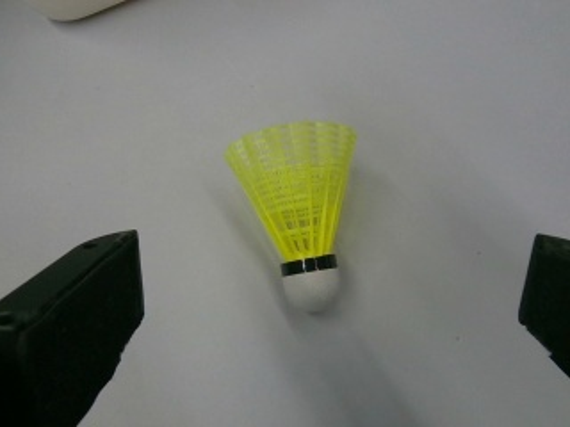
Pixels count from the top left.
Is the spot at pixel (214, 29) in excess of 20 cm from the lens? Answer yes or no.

yes

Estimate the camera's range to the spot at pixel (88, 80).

approximately 26.4 cm

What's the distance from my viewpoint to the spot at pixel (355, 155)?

approximately 22.3 cm

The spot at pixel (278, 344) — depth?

approximately 18.0 cm

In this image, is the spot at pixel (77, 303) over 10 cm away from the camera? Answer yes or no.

no

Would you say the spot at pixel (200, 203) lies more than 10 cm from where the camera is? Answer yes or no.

yes

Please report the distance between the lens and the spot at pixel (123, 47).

approximately 27.6 cm

